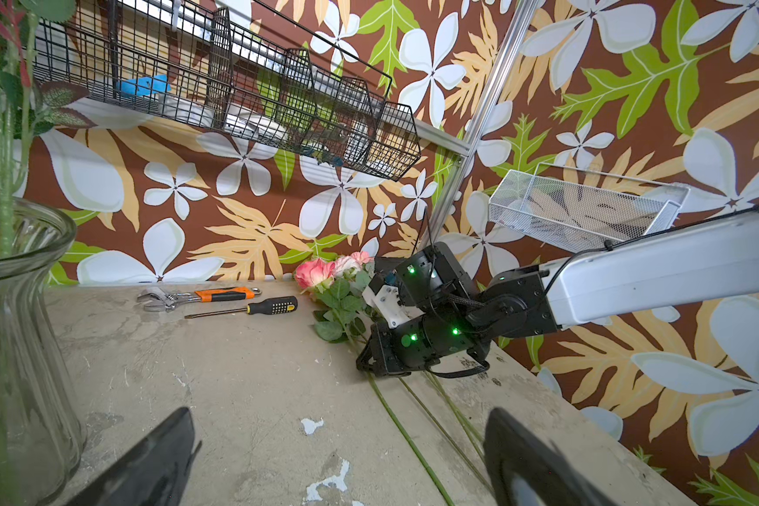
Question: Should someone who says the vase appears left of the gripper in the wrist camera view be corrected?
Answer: No.

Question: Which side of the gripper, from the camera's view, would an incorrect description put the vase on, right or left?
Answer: Right.

